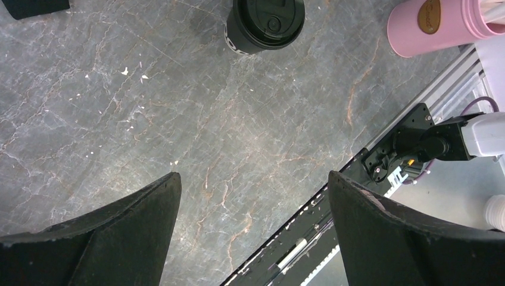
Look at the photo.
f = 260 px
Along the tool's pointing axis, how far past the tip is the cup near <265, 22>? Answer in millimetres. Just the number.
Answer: 206
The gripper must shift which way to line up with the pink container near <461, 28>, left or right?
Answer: right
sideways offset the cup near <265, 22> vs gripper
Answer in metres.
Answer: right 0.014
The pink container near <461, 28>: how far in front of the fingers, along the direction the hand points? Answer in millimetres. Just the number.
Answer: 303
